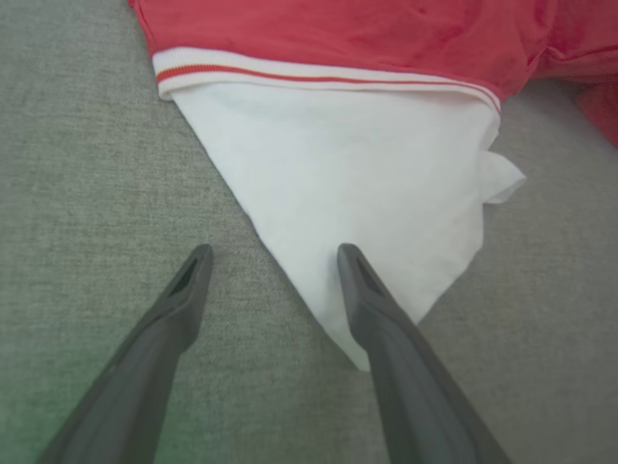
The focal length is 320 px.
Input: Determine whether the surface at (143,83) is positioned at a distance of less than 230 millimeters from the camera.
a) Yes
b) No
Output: a
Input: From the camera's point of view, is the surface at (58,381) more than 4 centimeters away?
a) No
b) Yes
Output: b
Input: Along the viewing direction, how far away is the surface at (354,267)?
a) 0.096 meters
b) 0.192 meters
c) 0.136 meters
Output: a
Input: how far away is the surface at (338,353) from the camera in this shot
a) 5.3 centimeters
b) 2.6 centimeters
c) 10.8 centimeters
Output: c
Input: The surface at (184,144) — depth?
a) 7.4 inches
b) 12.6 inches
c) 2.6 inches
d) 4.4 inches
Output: d
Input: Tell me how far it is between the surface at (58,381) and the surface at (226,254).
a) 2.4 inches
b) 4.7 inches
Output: a
